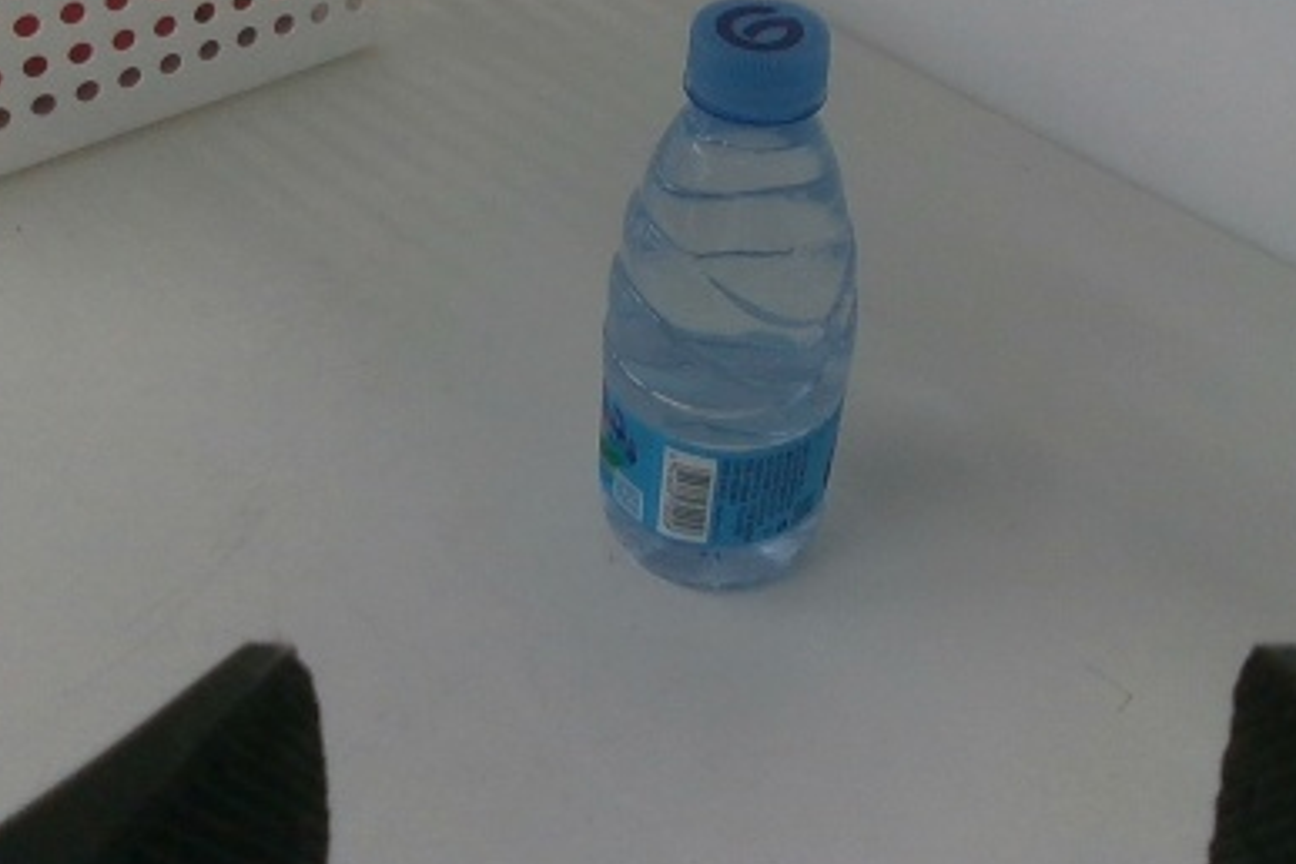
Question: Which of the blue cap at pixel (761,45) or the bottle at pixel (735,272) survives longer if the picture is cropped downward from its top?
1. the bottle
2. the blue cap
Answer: 1

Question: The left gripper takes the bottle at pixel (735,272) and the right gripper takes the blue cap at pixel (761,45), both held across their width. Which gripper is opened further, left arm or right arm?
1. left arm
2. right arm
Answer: 1

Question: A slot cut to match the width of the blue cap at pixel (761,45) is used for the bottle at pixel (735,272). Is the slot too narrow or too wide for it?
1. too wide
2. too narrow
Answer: 2

